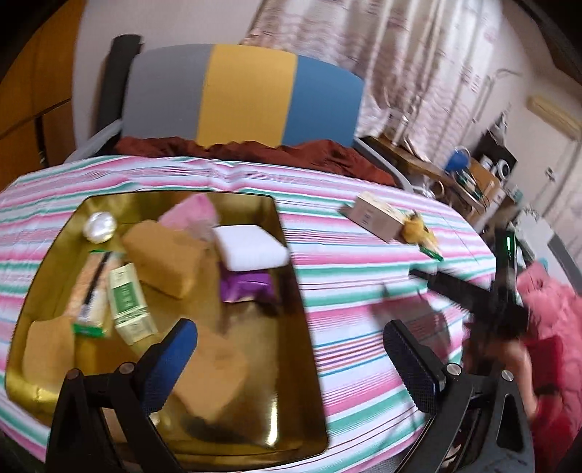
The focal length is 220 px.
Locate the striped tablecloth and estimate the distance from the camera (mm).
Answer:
(356, 291), 278 mm

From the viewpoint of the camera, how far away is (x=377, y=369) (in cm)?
20.3

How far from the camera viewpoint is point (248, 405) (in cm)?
15.5

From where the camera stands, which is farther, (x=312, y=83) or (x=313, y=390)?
(x=312, y=83)

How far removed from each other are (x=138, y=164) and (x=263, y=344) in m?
0.436

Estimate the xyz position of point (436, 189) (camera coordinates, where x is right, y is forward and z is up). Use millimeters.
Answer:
(923, 1132, 408)

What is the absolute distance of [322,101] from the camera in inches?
33.53

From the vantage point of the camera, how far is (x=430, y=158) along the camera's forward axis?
130.2 centimetres

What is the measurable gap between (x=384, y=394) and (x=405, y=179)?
82.7cm

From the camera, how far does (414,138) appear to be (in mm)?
1121

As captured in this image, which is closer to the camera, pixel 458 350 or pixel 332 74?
pixel 458 350

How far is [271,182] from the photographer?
42.2 cm

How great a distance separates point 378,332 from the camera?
0.785 ft

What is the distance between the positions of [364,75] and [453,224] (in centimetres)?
92.7

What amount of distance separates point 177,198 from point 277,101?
0.806m

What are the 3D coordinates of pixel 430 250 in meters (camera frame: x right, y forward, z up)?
(0.292, 0.396, 0.008)

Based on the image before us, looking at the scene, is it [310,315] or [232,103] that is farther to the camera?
[232,103]

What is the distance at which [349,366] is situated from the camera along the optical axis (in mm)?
200
